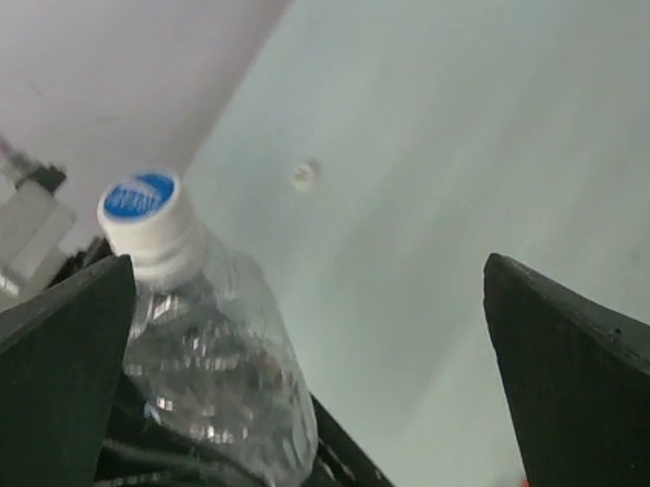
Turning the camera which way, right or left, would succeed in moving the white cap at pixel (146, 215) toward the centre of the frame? left
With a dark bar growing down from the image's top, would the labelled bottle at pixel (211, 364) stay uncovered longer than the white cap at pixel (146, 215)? yes
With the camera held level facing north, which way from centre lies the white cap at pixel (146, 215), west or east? west
